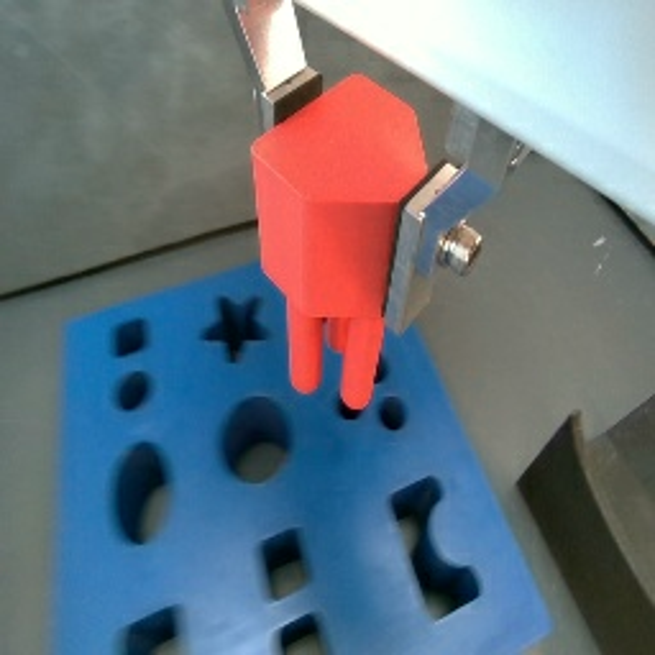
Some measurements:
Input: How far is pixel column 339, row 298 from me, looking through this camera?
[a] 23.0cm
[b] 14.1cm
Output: b
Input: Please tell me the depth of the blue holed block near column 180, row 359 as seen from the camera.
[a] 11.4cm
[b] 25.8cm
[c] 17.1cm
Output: b
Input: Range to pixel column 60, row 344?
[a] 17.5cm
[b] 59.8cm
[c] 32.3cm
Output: c
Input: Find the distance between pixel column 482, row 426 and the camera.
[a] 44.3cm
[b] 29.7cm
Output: b
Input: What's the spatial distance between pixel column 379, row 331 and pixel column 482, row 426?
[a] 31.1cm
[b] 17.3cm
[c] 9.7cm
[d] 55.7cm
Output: b
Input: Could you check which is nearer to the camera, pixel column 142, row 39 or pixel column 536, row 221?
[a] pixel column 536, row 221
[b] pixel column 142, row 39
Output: b
